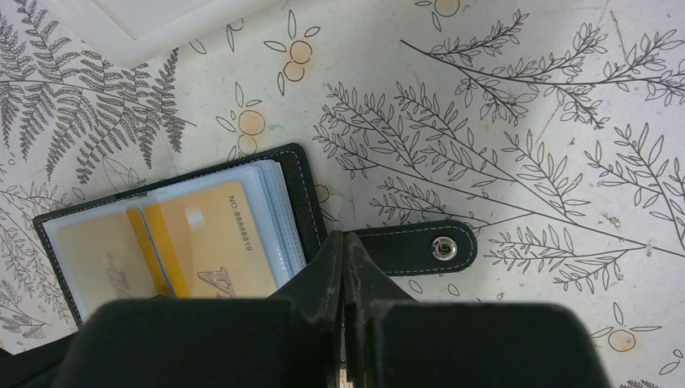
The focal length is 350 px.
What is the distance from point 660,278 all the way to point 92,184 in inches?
10.02

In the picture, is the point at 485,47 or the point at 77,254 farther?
the point at 77,254

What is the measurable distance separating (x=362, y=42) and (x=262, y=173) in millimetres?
65

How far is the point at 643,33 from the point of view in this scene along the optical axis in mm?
114

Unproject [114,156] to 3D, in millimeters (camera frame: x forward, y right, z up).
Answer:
(176, -114, 19)

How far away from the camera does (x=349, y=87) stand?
14.1 centimetres

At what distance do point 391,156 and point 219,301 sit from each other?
0.115m

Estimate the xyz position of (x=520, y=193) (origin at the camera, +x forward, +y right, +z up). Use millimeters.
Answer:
(132, 67, 0)

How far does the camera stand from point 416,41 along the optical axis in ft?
0.432

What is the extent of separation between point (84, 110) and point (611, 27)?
0.226 m

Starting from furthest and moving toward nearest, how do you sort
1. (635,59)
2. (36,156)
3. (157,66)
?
(36,156) > (157,66) > (635,59)

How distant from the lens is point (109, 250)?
17.4cm

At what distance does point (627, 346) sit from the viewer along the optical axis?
5.22 inches

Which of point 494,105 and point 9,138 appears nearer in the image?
point 494,105

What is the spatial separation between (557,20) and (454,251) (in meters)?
0.090

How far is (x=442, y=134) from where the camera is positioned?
136 millimetres

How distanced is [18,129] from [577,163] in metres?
0.267

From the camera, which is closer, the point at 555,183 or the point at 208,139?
the point at 555,183

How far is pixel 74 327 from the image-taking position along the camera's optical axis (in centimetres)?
20.7

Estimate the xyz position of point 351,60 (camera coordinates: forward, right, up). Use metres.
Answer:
(0.139, 0.003, 0.053)

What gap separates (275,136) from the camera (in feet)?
0.501

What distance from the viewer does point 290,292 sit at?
0.085 metres

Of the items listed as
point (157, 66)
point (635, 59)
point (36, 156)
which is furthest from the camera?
point (36, 156)
